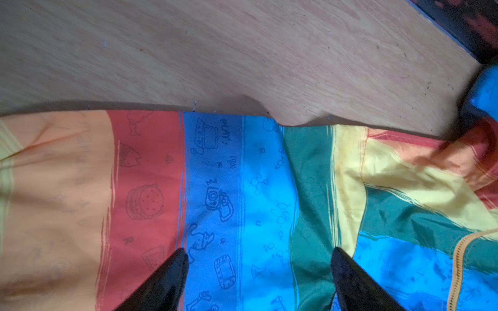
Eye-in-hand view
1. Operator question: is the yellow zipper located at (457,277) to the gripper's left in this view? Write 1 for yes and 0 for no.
0
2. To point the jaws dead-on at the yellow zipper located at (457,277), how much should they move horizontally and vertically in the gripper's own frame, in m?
0.278 m right and 0.157 m down.
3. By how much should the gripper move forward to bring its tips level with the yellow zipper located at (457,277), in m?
~0.078 m.
